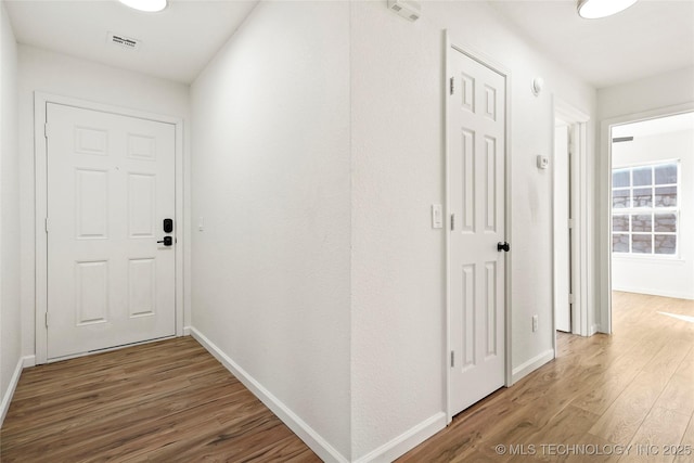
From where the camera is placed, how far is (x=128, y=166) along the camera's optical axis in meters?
3.10

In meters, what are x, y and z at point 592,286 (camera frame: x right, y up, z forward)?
(2.46, -0.55, 3.43)

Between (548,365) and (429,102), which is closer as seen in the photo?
(429,102)

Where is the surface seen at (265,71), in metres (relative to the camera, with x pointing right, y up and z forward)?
(-0.50, 0.98, 2.10)

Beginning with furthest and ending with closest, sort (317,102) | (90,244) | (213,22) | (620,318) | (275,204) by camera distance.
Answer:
1. (620,318)
2. (90,244)
3. (213,22)
4. (275,204)
5. (317,102)

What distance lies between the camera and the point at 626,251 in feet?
19.1

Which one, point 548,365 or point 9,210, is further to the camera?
point 548,365

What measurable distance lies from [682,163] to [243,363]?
22.1 ft

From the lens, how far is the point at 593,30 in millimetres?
2488

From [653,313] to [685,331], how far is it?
79 cm

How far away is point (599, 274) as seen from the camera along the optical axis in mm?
3455

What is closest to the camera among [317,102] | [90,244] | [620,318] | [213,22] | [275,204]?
[317,102]

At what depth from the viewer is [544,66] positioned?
276 centimetres

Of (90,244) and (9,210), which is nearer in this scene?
(9,210)

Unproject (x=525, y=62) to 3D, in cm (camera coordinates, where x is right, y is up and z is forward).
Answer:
(131, 125, 252)

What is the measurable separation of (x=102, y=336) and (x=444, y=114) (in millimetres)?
3296

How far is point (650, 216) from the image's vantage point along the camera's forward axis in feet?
18.3

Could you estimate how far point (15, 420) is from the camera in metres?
1.95

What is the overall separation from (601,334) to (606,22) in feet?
9.19

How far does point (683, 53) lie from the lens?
279 centimetres

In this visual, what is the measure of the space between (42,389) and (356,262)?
2.45 m

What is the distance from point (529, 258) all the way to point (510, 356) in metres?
0.73

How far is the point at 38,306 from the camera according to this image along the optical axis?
2719 millimetres
